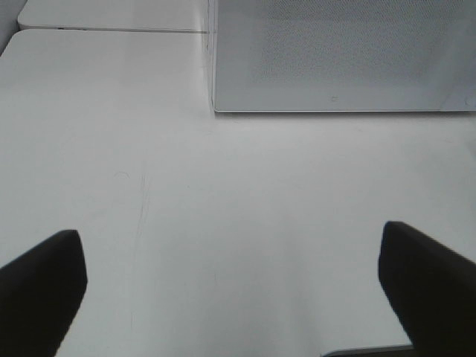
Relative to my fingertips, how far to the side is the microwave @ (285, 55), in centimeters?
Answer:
Right by 6.7 centimeters
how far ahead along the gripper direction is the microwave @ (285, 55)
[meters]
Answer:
Approximately 0.378 meters
